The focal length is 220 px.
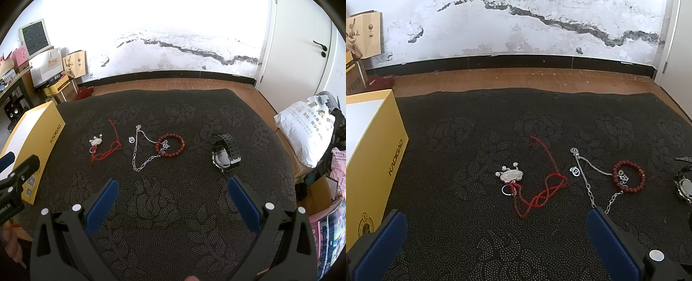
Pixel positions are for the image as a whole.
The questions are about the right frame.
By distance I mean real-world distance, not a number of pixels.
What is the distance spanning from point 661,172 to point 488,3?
144.6 centimetres

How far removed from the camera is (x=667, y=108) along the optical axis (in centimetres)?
50.7

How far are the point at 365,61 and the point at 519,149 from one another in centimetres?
174.9

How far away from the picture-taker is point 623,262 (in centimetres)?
7.0

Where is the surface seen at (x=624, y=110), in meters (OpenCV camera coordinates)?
(0.248, -0.071, 0.475)

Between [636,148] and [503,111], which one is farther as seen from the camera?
[503,111]

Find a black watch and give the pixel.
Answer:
[689,184]

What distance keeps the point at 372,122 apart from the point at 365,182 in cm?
7.8

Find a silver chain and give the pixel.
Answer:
(591, 198)

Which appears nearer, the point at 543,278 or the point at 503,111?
the point at 543,278

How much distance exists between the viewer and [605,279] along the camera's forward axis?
0.213 meters

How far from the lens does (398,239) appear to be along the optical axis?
0.292 feet

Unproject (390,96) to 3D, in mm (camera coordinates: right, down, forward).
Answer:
(-194, -69, 293)

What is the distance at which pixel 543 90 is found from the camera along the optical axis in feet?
1.706

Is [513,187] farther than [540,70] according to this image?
No

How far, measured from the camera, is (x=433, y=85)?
1.424m

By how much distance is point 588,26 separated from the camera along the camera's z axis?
1.456 m

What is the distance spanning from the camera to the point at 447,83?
1446 millimetres

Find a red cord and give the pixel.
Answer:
[547,193]

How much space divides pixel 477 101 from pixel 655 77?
1851mm

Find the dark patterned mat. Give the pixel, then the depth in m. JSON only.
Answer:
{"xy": [494, 274], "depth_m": 0.217}

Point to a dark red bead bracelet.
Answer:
(627, 175)
